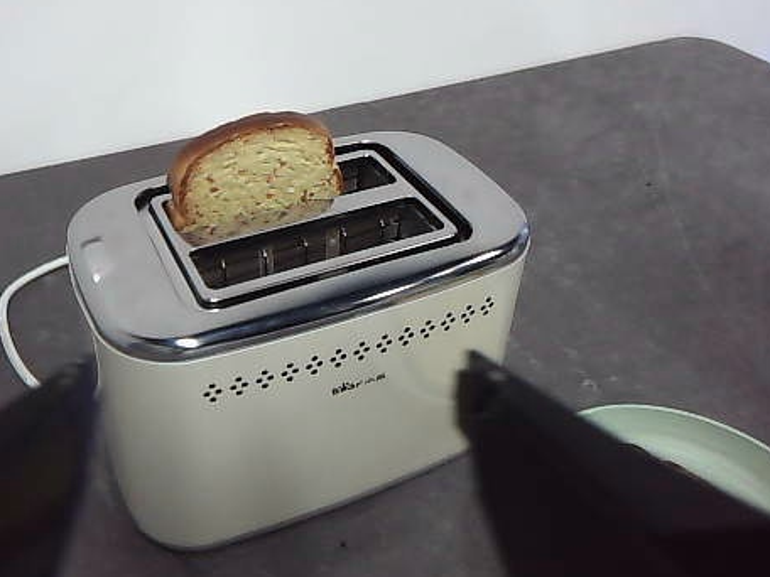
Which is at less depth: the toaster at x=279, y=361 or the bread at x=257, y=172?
toaster
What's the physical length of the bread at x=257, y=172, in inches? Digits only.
3.9
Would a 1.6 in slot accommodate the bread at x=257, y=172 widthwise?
nope
